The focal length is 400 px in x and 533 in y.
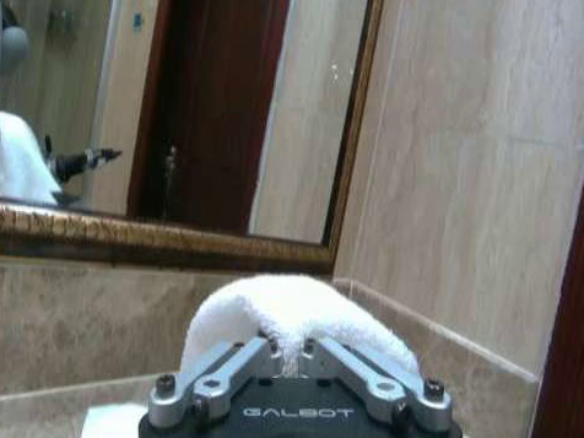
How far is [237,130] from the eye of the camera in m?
1.18

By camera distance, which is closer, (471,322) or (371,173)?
(471,322)

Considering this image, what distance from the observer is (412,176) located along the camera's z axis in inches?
32.73

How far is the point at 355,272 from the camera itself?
888 mm

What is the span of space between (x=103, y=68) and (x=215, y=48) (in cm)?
50.6

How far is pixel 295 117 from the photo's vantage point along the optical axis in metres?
1.01

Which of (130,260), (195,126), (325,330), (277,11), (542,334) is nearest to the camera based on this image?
(325,330)

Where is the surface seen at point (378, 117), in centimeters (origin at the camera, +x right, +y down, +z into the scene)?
(19.0, -16.8, 88.5)

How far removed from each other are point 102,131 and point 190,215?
64.1 centimetres

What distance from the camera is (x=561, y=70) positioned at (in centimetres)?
67.8

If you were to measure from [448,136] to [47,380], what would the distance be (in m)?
0.73

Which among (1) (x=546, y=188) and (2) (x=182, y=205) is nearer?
(1) (x=546, y=188)

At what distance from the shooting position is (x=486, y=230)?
731 millimetres

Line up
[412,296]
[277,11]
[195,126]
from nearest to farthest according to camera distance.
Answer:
1. [412,296]
2. [277,11]
3. [195,126]

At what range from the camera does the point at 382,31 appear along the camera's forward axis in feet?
2.85

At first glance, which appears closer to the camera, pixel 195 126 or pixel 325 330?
pixel 325 330

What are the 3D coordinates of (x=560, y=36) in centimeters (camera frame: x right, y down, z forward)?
(44.6, -22.9, 68.2)

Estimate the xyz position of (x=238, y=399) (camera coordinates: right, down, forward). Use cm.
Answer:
(-1.8, 4.5, 13.3)

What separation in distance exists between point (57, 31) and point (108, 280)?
6.631 feet

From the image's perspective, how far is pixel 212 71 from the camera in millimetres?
1303

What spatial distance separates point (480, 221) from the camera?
0.74m

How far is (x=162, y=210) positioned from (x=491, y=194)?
3.528 ft

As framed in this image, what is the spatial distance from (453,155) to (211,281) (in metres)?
0.49
